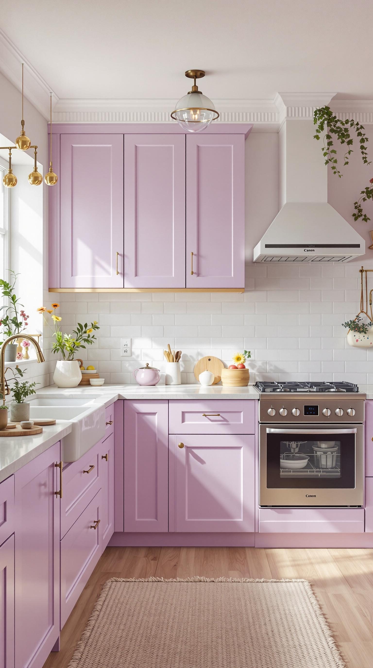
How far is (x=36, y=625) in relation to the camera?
5.90ft

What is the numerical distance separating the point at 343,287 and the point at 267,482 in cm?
153

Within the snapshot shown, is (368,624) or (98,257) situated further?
(98,257)

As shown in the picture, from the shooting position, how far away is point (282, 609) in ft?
8.21

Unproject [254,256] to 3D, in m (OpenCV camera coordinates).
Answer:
(0.48, -0.55, 3.65)

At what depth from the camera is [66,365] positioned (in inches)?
134

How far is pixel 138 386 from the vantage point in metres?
3.59

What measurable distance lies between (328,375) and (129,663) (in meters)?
2.34

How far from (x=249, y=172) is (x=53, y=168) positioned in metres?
1.38

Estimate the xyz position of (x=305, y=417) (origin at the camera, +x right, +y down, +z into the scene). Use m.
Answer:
(0.74, 0.52, 3.20)

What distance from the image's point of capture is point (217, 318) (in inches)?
149

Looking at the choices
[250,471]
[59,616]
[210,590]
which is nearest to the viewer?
[59,616]

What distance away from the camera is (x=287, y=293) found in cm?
379

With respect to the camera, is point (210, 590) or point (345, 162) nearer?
point (210, 590)

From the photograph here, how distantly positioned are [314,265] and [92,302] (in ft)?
5.41

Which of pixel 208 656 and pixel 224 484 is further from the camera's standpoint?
pixel 224 484

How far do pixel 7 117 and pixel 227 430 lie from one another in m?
2.21

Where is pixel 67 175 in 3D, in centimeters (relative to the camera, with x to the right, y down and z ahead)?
(-80, -107, 350)

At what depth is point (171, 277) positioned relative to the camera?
11.4 feet

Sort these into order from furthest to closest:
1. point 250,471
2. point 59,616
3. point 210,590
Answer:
point 250,471
point 210,590
point 59,616

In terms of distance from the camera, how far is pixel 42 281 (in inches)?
134

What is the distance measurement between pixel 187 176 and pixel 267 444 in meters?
1.83

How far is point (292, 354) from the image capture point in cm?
377
